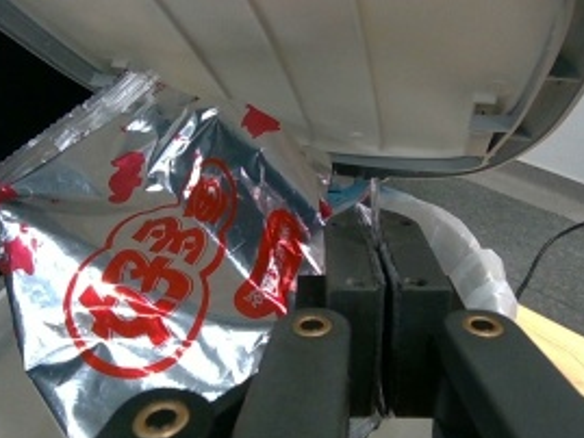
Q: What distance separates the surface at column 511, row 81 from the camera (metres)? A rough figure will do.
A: 0.13 m
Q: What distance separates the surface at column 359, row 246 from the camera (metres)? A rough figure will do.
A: 0.09 m
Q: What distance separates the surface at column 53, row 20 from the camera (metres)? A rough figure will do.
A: 0.17 m
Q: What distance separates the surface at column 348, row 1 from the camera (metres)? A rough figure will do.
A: 0.13 m
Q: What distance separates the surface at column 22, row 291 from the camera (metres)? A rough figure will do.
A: 0.11 m
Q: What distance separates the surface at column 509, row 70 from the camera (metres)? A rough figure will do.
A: 0.13 m
